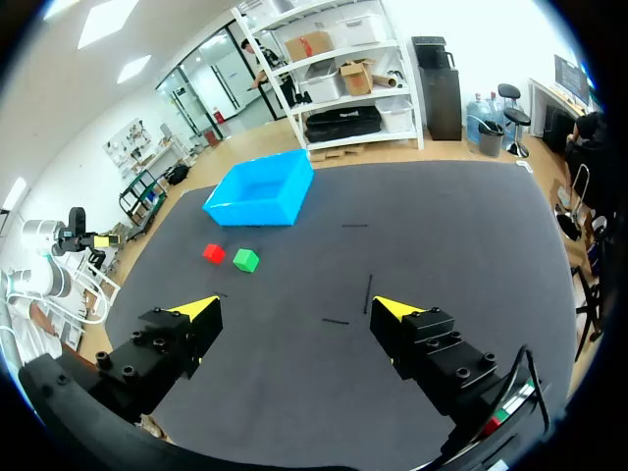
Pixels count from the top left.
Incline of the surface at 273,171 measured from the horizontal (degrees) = 86
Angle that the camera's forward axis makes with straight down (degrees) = 43
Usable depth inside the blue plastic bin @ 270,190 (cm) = 7
